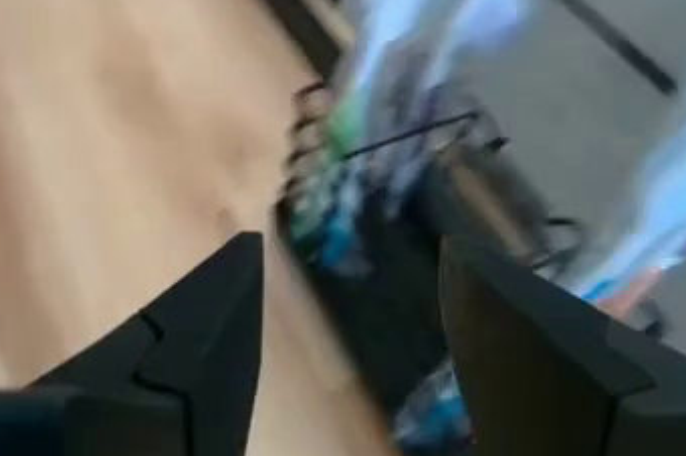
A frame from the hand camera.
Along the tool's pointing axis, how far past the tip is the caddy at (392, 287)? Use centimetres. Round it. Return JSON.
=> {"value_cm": 18}
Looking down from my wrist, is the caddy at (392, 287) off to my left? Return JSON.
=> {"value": false}
